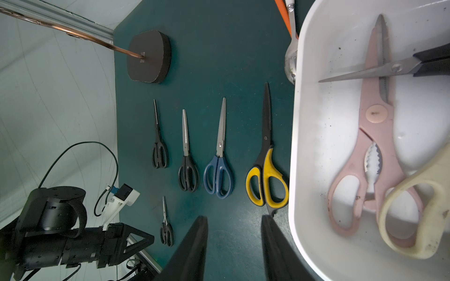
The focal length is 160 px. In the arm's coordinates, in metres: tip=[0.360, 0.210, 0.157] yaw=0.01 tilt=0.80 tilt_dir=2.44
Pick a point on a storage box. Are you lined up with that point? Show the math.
Storage box: at (313, 170)
Where the gripper would land if lowered straight down: (299, 181)
Offset right in the picture ~ 0.020 m
Offset up in the picture ~ 0.019 m
Picture right, in the arm's axes = (cos(yaw), sin(yaw)) = (cos(0.01), sin(0.01)) = (1.000, 0.010)
Picture up, in the arm's axes = (-sin(yaw), cos(yaw)) = (-0.010, 1.000)
Move = offset right * picture right + offset up * picture up = 0.020 * (1.000, 0.010) + 0.019 * (-0.010, 1.000) = (0.020, 0.019) m
New position = tip + move = (0.360, 0.210) + (0.020, 0.019) = (0.380, 0.229) m
Distance to move = sqrt(0.020**2 + 0.019**2) = 0.028 m
Lined up (within 0.02 m)? 0.028 >= 0.02, so no
